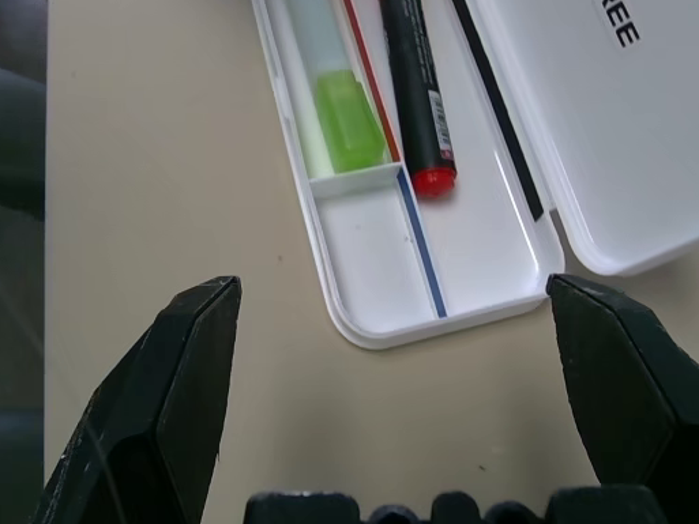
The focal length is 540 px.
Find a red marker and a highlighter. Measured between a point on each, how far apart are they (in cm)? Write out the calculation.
Red marker: pixel (429, 155), depth ≈ 20.1 cm
Highlighter: pixel (353, 135), depth ≈ 20.0 cm
Gap across the image ≈ 2.9 cm
Depth gap = 20.1 - 20.0 = 0.1 cm
Distance = √(gap across the image² + depth gap²) = √(2.9² + 0.1²) = 2.9 cm
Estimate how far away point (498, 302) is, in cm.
20.0
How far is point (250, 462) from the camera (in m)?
0.181
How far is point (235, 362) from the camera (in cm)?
19.0
